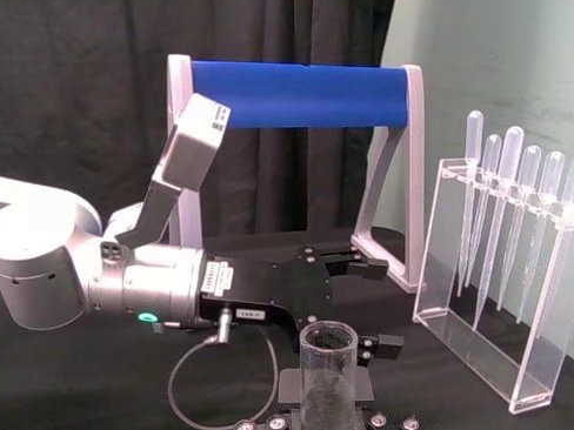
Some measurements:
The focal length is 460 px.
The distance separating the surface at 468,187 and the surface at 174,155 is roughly 33cm.
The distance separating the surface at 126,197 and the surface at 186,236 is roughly 74cm.
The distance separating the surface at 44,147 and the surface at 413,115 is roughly 91cm.
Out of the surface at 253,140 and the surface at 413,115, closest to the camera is the surface at 413,115.
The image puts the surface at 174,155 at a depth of 25cm.
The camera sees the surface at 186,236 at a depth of 51cm.
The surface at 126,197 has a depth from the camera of 118cm.
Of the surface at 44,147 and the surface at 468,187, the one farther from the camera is the surface at 44,147.
